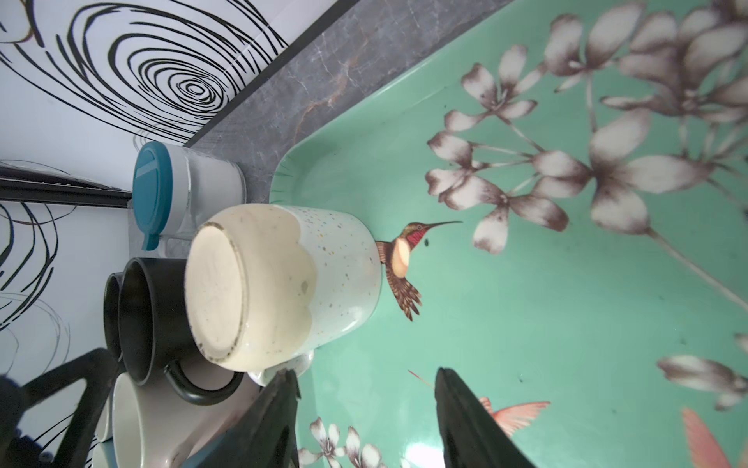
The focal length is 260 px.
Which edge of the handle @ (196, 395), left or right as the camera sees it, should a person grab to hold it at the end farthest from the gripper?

Left.

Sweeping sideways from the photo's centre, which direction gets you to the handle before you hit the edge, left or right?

Left.

